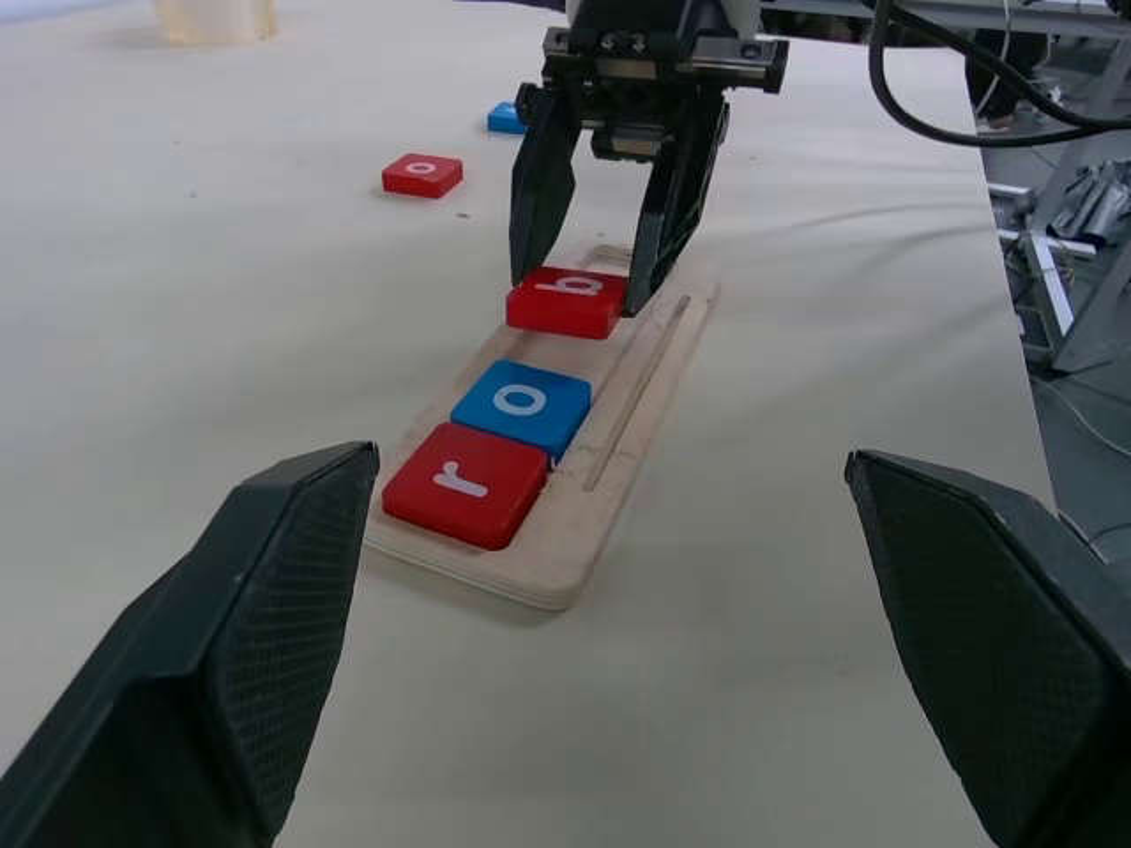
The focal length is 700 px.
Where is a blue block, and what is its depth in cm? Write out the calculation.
Position in the image: (527, 405)
Opposite edges: (474, 386), (581, 424)
Span in pixels = sqrt((581 - 474)^2 + (424 - 386)^2) = 114 px
Physical span ≈ 3.0 cm
Distance = focal length * physical span / span in pixels = 700 * 3.0 / 114 = 18.4 cm
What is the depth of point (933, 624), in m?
0.080
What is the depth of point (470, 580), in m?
0.145
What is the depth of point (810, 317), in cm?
24.0
